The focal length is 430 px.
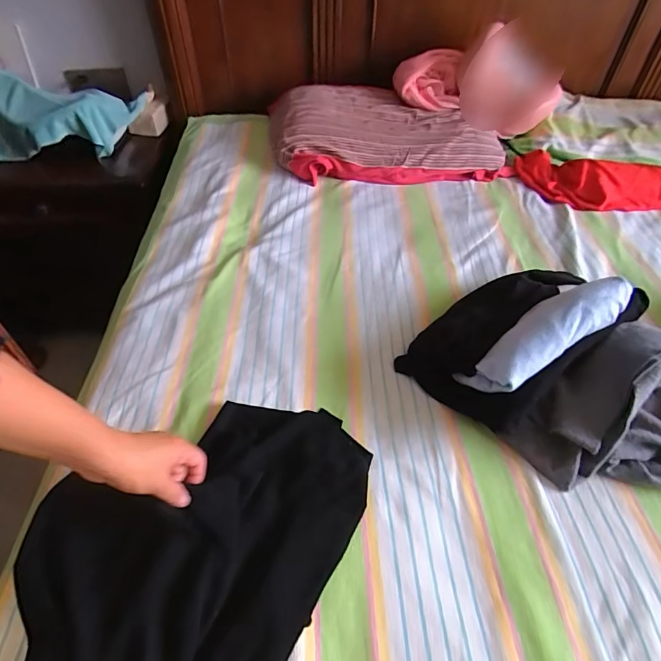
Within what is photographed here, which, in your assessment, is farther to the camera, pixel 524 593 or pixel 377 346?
pixel 377 346

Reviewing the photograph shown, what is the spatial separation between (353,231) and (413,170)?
25.6 centimetres

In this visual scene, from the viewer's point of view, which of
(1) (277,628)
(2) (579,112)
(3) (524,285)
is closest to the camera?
(1) (277,628)

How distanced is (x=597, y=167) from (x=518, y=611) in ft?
3.241

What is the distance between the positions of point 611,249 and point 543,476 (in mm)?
587

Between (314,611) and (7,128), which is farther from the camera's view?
(7,128)

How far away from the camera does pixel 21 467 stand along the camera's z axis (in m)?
1.031

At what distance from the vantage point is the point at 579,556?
0.495 metres

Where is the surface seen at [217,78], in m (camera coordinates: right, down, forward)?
(-0.320, -0.713, 1.213)

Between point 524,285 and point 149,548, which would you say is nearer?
point 149,548

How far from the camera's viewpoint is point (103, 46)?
4.075 feet

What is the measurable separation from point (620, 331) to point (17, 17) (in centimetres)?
167.5

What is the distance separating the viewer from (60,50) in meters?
1.246

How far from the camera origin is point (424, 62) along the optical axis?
1148 mm

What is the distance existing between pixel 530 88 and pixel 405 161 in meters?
0.389

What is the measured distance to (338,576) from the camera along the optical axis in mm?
470

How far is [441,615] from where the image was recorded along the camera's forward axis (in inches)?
17.66

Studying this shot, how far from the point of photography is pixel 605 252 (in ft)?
2.917

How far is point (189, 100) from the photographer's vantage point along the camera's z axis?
4.152 feet

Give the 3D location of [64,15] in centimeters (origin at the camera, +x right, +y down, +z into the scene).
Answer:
(-74.2, -87.8, 119.3)

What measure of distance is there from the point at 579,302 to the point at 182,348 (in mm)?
584

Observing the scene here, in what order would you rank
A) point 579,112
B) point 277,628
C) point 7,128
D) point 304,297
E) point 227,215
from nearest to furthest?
point 277,628 → point 304,297 → point 227,215 → point 7,128 → point 579,112

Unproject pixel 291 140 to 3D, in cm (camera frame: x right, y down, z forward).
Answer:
(-9.2, -44.4, 100.3)
